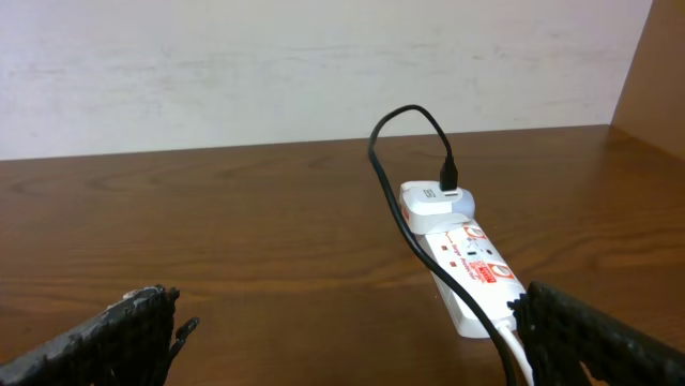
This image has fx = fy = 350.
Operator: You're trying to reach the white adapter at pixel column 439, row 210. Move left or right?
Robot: right
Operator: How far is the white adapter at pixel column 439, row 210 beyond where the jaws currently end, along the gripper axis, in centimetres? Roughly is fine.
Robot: 23
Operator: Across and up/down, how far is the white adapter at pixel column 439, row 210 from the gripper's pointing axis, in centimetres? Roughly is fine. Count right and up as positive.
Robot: 10, -9
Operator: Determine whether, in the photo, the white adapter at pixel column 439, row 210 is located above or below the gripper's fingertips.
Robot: above
